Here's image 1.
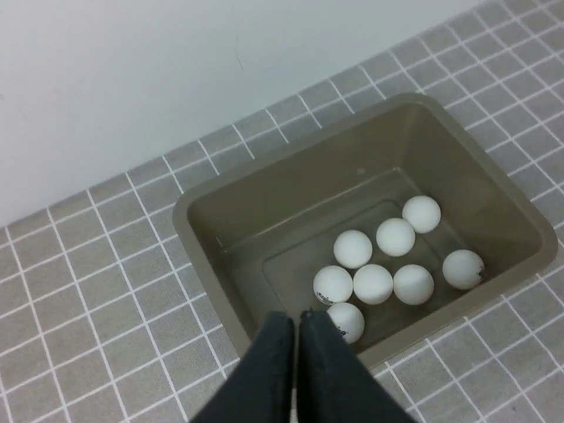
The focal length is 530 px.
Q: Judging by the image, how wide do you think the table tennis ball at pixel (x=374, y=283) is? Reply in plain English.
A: About 1.5 inches.
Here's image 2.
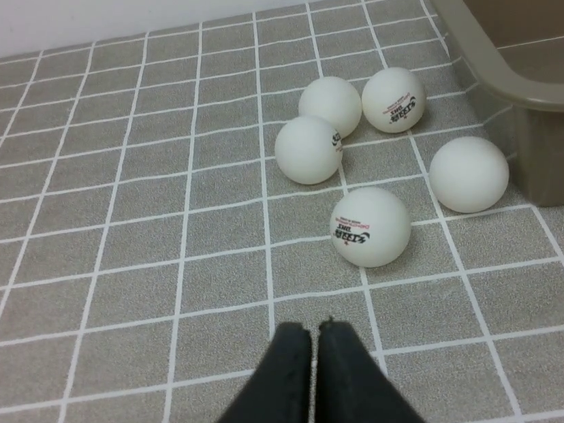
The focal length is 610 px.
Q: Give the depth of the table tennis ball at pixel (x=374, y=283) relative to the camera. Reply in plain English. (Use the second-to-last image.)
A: I'd say 20.3 inches.
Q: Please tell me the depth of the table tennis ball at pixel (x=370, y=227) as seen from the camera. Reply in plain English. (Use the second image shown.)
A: 11.6 inches or so.
